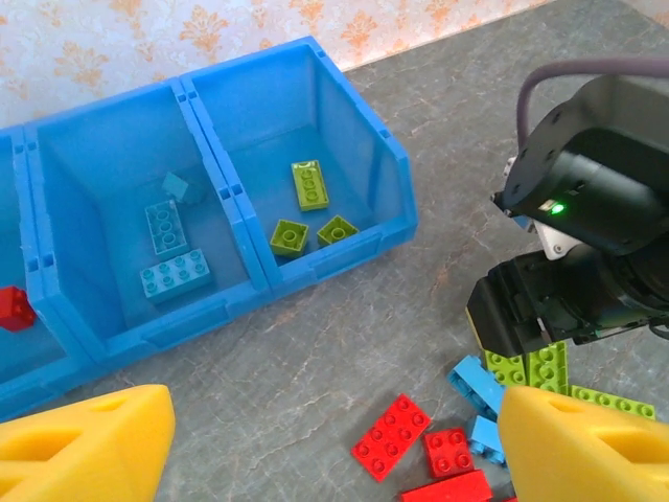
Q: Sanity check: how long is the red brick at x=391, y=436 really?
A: about 6.4 cm
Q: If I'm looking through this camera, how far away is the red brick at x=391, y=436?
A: about 32.7 cm
